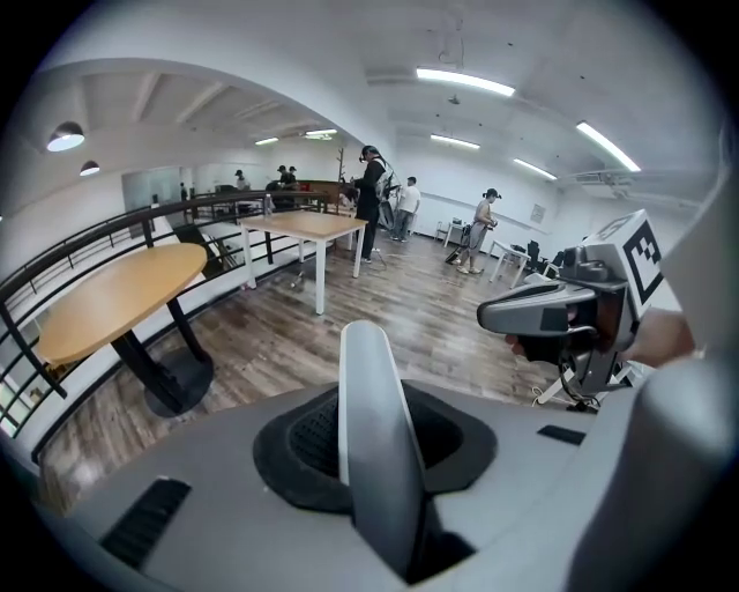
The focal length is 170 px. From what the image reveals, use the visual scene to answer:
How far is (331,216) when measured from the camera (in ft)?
6.317

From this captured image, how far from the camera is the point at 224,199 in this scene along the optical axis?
1254 mm

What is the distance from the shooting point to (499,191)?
14.475 feet

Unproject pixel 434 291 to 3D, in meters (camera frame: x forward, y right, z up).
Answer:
(2.383, 0.902, 0.054)

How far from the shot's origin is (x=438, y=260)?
3.720m

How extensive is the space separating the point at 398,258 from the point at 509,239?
4.690 meters

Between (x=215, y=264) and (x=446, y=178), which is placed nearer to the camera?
(x=215, y=264)

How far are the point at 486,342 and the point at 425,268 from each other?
1.825 meters

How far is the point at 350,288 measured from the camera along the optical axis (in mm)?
2078

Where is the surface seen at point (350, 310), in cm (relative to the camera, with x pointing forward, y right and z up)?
(171.6, -20.3, -14.6)

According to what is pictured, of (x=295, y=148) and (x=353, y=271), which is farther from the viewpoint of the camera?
(x=295, y=148)

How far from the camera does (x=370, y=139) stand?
126.12 inches

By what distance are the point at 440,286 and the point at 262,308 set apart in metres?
2.378

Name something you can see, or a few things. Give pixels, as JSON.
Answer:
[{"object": "handle", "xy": [374, 444]}]

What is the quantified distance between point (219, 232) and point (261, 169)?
533.5cm

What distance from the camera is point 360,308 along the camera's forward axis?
178.6cm

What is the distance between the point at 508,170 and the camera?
3.987m

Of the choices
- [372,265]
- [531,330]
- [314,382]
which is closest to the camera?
[531,330]
